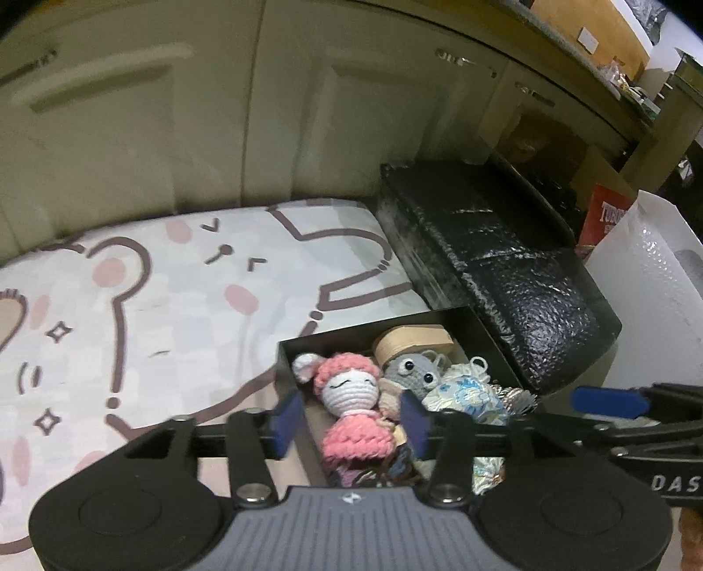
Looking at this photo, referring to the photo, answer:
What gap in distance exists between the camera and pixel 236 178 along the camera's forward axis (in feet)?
1.236

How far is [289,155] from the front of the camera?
15.02 inches

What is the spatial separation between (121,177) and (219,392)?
286 mm

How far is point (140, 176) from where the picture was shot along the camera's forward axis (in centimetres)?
30.8

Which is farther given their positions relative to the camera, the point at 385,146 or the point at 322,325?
the point at 385,146

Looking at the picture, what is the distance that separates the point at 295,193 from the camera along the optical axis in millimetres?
439

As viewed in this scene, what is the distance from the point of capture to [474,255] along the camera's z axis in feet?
1.156

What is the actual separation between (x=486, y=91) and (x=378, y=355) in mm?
425

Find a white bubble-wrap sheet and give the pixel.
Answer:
(650, 281)

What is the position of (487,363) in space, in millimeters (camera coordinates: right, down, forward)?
(134, 40, 311)

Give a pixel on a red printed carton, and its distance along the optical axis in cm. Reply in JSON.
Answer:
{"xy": [609, 218], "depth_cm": 43.4}

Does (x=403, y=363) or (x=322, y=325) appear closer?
(x=403, y=363)

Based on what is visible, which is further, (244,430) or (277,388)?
(277,388)

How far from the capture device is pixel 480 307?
0.327 m

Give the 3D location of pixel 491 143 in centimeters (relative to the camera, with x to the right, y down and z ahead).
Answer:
(24.1, -31.3, 47.8)

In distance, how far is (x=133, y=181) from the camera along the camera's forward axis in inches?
12.12

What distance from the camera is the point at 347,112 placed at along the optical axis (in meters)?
0.354

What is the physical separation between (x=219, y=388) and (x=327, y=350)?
103 millimetres

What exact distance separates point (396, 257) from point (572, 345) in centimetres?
25.6
